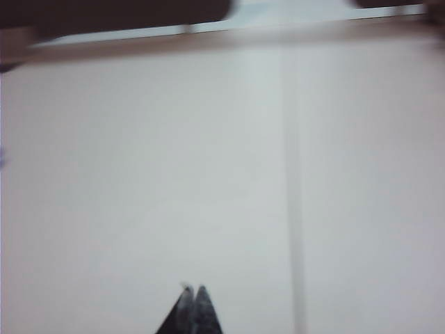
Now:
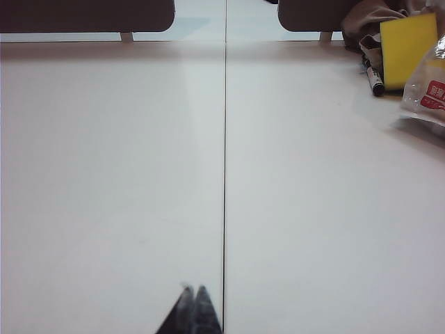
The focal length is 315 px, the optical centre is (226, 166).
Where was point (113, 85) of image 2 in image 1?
[175, 78]
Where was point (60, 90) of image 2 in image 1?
[125, 86]
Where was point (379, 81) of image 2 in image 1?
out of view
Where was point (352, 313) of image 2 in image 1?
out of view
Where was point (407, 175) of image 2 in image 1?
out of view
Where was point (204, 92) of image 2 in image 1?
[266, 79]
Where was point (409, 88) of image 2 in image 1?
out of view
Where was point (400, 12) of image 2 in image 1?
out of view
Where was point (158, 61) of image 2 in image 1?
[216, 51]
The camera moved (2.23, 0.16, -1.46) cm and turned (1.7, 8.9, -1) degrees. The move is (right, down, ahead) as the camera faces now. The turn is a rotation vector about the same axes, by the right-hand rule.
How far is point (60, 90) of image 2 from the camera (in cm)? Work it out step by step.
Same point in image 1: (125, 86)
Lens distortion: small
Without the rotation = (125, 86) rotated by (-1.7, -8.9, 1) degrees = (70, 89)
Parallax in x = 70 - 60 = 10 px
Pixels from centre = 70 - 226 = -156 px
Depth = (focal length * move right - pixels from centre * move ahead) / parallax = (315 * 2.23 - (-156) * (-1.46)) / 10 = (702.45 - 227.76) / 10 = 474.69 / 10 = 47.5 cm
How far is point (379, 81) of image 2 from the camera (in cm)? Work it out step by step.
Same point in image 1: out of view, so can't triangulate
Depth ~ 45.6 cm
